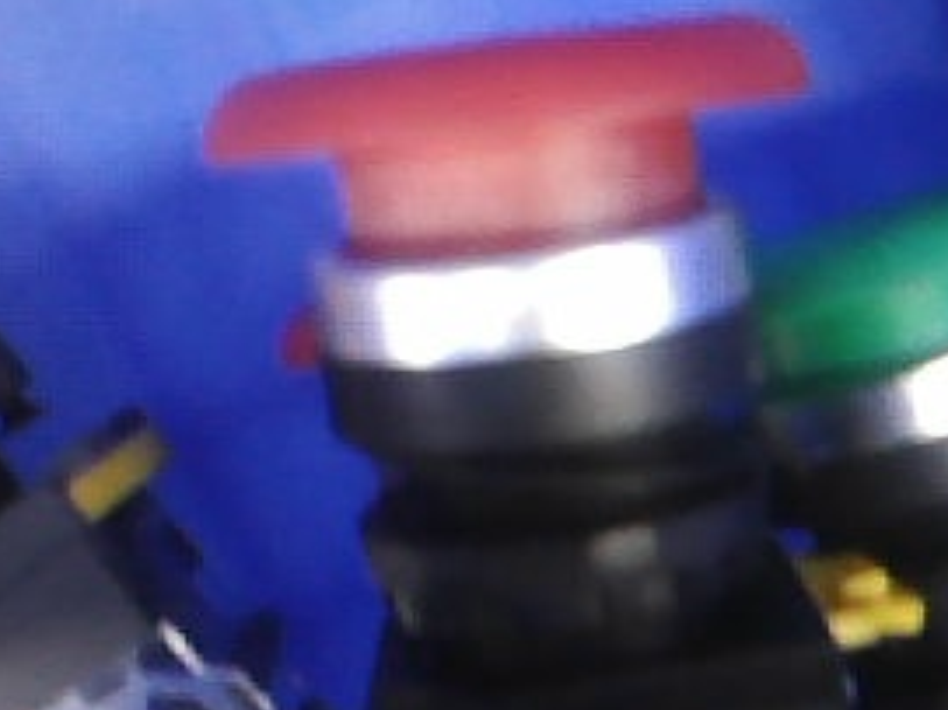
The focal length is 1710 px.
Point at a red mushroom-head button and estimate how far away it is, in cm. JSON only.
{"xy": [547, 141], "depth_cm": 9.8}
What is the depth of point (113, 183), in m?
0.16
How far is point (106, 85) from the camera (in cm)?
15.8
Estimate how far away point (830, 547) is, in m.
0.15
